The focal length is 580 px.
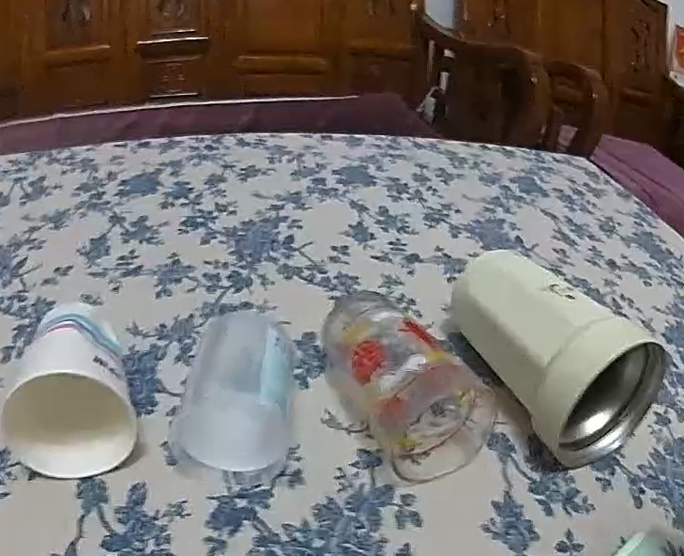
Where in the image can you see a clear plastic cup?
(236,396)

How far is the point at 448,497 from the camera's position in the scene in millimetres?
291

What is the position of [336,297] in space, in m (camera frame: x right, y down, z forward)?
(-0.004, 0.015, 0.438)

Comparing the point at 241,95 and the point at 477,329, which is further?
the point at 241,95

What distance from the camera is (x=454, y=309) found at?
1.277 feet

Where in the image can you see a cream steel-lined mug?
[560, 359]

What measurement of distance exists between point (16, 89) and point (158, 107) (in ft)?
1.21

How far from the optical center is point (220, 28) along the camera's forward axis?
4.146 ft

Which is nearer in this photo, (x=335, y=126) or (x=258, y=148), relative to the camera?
(x=258, y=148)

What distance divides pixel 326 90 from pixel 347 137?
660mm

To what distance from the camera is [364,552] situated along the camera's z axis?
25.7 cm

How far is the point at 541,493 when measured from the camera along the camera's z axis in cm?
30.1

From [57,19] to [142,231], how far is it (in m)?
1.00

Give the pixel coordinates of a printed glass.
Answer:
(410, 387)

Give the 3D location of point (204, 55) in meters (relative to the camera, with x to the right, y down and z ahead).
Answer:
(-0.306, -0.539, 1.273)

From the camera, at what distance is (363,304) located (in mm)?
342

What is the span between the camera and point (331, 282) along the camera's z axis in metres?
0.45

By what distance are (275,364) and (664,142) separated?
1702 mm

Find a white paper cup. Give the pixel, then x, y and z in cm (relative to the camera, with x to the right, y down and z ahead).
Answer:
[72,401], at (-13.1, 5.6, 25.4)

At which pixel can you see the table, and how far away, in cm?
(283, 223), 53.3 cm

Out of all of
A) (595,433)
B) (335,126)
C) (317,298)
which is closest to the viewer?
(595,433)

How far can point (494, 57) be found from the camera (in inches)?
38.87
